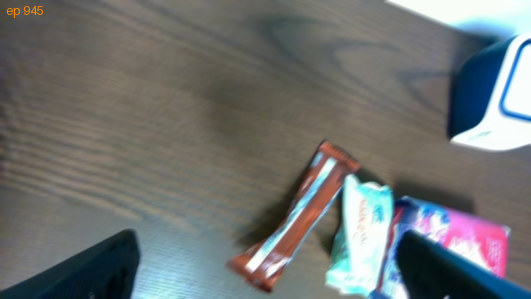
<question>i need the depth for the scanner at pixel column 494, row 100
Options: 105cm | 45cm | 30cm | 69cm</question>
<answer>30cm</answer>
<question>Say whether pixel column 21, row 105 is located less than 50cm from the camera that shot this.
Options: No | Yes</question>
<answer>Yes</answer>
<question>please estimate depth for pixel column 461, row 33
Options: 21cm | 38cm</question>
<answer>38cm</answer>
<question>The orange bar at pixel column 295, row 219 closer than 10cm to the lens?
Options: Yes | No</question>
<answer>No</answer>
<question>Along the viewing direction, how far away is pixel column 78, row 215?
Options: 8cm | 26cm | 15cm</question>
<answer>26cm</answer>
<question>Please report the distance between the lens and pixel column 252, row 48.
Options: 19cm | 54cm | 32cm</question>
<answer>32cm</answer>
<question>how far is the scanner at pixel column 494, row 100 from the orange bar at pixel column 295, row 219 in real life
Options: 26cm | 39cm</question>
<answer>26cm</answer>
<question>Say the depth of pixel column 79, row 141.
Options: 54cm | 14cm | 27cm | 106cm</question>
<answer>27cm</answer>
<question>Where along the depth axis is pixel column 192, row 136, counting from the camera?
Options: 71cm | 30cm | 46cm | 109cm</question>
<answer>30cm</answer>
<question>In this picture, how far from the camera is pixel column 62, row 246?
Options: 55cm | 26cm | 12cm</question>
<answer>26cm</answer>
